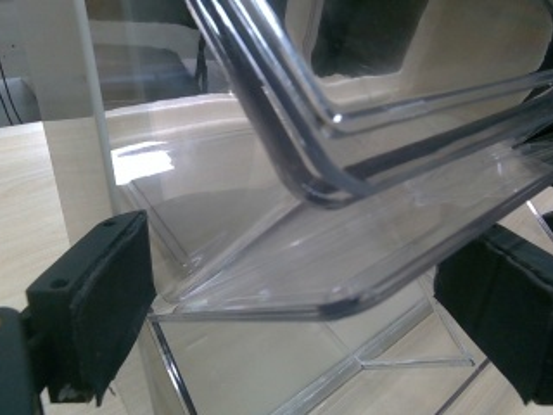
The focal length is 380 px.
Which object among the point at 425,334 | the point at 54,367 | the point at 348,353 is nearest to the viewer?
the point at 54,367

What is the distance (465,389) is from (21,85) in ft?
5.335

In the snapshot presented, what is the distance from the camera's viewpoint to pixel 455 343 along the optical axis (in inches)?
11.03

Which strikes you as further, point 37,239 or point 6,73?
point 6,73

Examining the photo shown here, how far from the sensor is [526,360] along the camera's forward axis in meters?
0.072

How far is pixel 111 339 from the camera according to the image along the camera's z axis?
0.244ft

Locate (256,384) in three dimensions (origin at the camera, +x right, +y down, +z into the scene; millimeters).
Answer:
(-12, 107, 226)

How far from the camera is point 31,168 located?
334mm

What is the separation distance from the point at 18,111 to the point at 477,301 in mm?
1534

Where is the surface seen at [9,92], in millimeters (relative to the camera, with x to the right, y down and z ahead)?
(-959, -413, 1286)

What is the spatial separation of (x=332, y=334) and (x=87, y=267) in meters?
0.222

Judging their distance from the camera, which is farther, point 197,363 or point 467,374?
point 467,374

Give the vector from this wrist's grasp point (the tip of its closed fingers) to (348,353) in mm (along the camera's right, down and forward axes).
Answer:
(45, 90, 140)

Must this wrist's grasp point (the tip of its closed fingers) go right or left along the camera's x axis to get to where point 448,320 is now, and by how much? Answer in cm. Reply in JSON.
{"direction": "right", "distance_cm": 12.7}

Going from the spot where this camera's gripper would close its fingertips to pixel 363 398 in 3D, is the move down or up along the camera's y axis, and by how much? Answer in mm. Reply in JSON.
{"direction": "down", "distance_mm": 111}

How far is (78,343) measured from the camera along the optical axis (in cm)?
6.3

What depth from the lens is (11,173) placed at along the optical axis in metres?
0.323

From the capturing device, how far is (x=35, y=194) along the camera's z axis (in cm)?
31.0

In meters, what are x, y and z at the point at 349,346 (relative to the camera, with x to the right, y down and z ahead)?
(0.050, 0.095, 0.259)

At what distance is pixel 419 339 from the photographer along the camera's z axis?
27.6cm

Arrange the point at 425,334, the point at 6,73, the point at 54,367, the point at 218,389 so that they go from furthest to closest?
the point at 6,73 > the point at 425,334 > the point at 218,389 > the point at 54,367

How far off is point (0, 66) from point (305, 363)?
1550mm

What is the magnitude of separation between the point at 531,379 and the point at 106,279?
82 mm

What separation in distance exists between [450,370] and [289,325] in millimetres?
114

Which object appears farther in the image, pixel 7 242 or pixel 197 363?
pixel 7 242

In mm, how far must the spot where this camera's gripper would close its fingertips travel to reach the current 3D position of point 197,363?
153

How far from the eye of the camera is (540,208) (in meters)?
0.456
